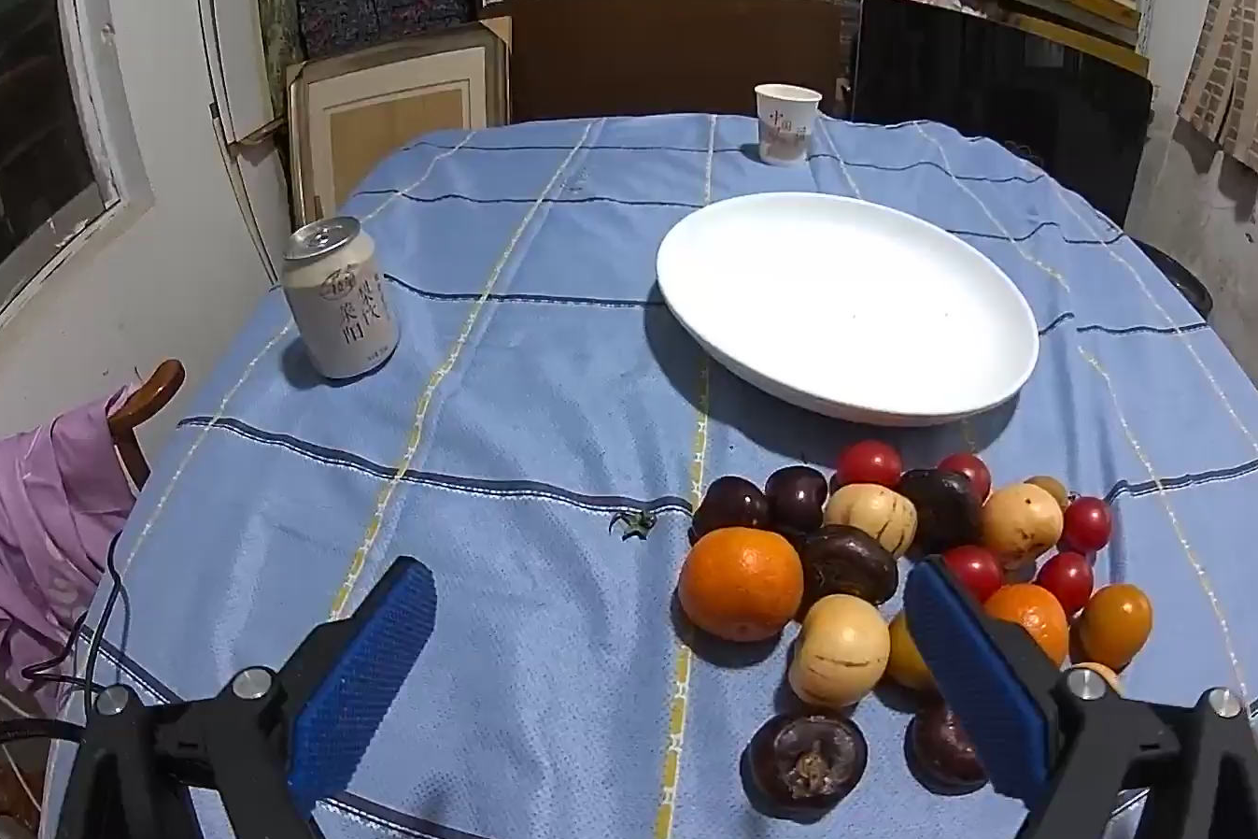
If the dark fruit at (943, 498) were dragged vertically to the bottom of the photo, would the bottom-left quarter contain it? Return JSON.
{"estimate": "no"}
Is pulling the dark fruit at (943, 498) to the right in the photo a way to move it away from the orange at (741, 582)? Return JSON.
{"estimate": "yes"}
